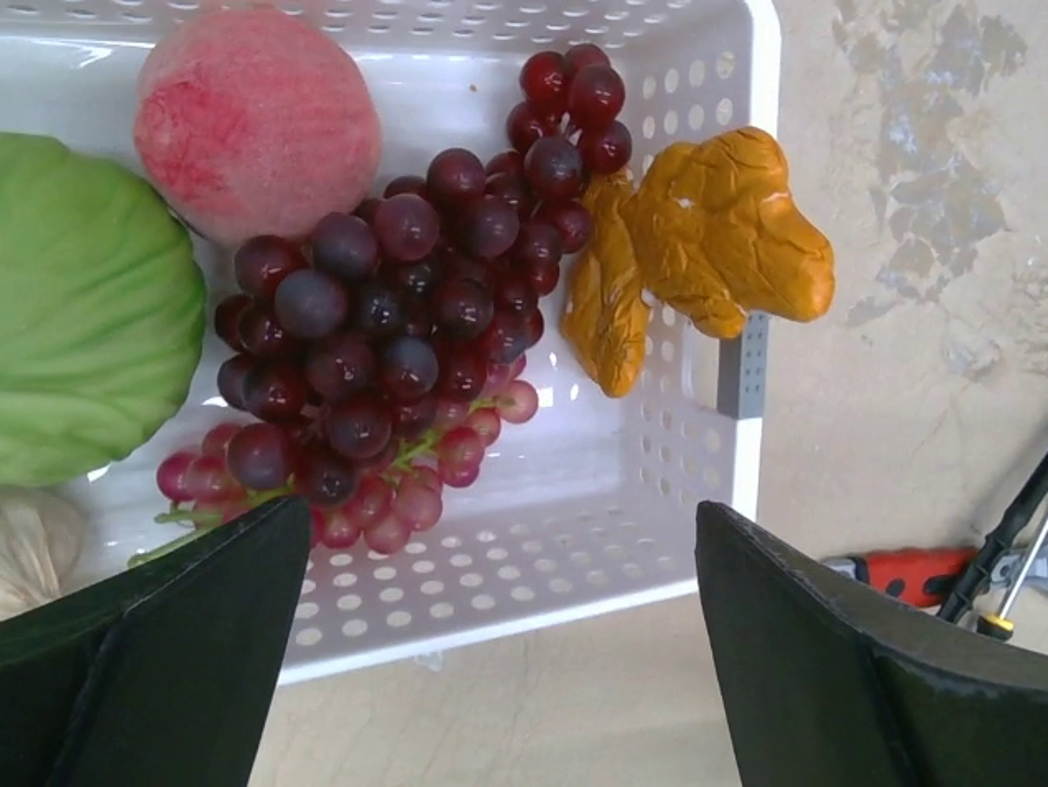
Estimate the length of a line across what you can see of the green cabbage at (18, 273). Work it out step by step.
Real span: about 9.2 cm
Endpoints: (18, 134), (18, 484)
Apparent span = 484 - 134 = 350 px
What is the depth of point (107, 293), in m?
0.18
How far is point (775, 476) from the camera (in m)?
0.38
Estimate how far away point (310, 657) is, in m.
0.22
